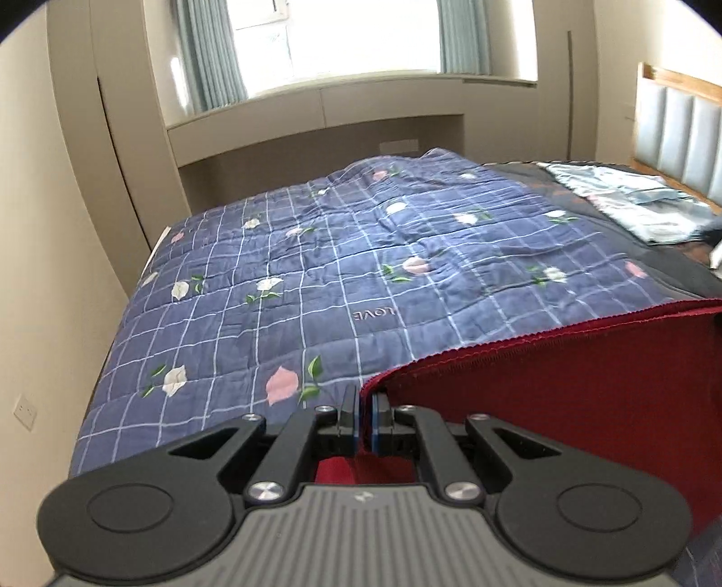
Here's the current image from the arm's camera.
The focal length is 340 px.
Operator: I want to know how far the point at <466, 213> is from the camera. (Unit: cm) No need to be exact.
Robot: 69
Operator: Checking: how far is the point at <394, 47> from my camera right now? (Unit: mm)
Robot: 1538
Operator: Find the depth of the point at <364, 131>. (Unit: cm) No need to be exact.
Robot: 151
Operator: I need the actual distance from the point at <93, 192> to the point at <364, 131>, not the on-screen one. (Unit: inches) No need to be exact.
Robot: 55
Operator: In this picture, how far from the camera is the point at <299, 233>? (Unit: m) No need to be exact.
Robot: 0.73
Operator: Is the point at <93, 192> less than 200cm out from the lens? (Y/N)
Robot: Y.
